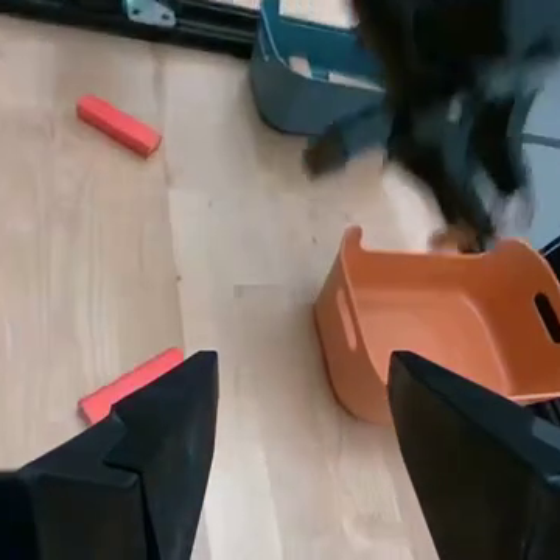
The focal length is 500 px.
[request] A card covers exactly one half of the image, left or right. Which half must it be if the orange bin at <473, 310> is showing?
[reply] left
[request] Of two statements, 'the red block at <128, 131> is left of the centre' and 'the red block at <128, 131> is right of the centre', which is true, the second or the first?
[reply] the first
